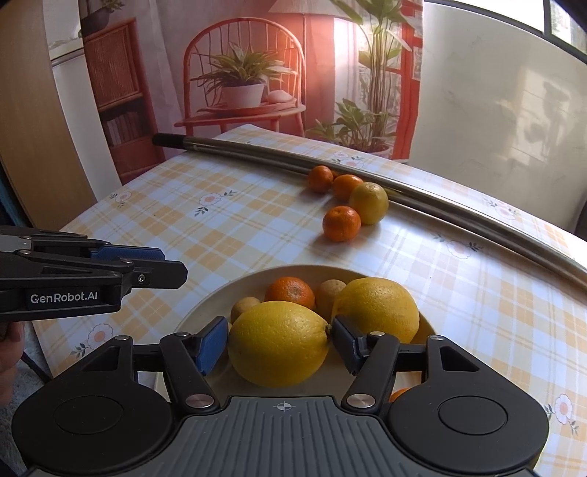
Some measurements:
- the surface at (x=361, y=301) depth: 16.6 cm
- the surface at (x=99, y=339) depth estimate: 20.8 cm
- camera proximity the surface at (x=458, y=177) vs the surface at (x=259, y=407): the surface at (x=259, y=407)
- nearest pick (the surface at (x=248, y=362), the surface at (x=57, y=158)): the surface at (x=248, y=362)
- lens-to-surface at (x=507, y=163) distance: 93.9 cm
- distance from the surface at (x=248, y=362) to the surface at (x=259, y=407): 6.9 cm
